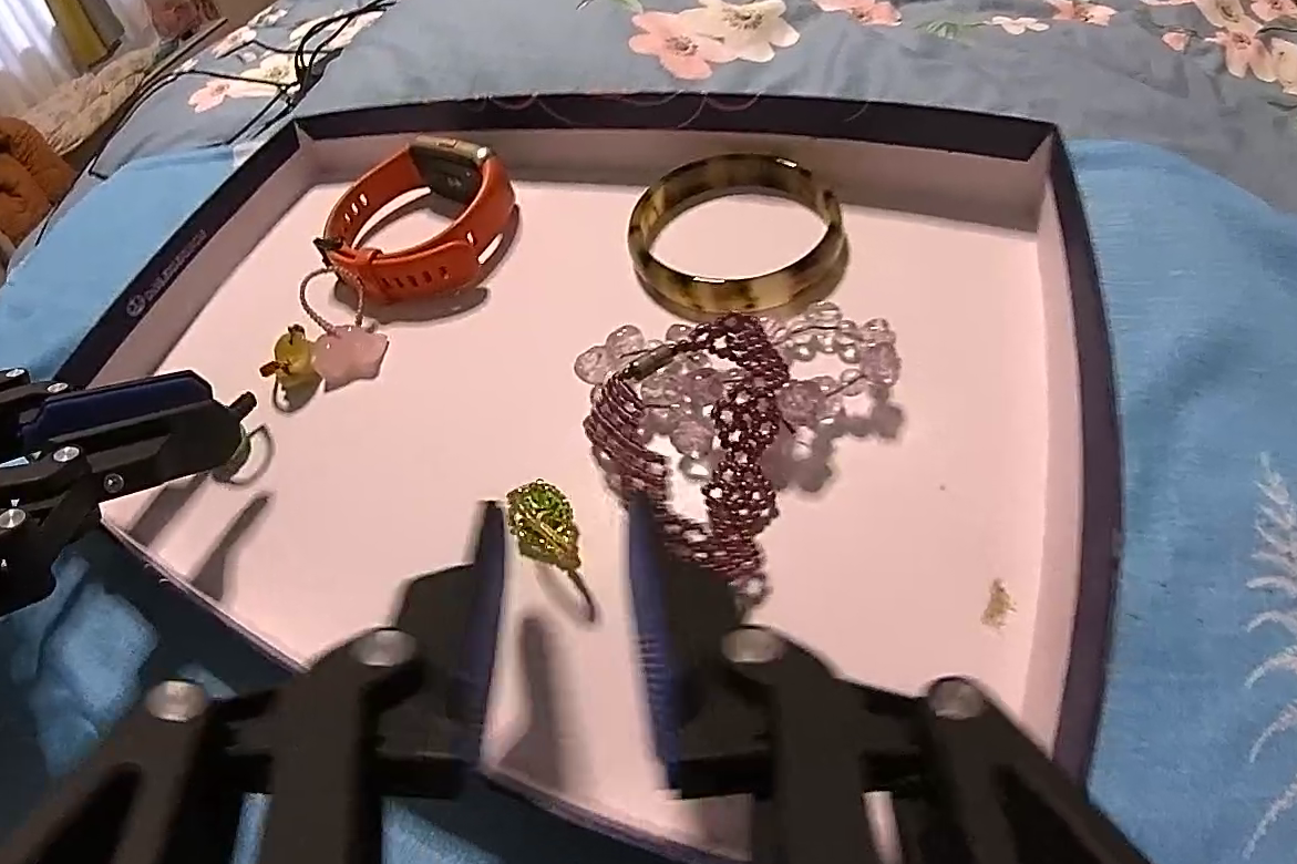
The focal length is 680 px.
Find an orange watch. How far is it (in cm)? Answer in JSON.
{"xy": [462, 174], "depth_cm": 22.3}
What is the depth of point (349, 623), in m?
0.144
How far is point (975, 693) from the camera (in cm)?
6.2
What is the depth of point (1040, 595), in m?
0.104
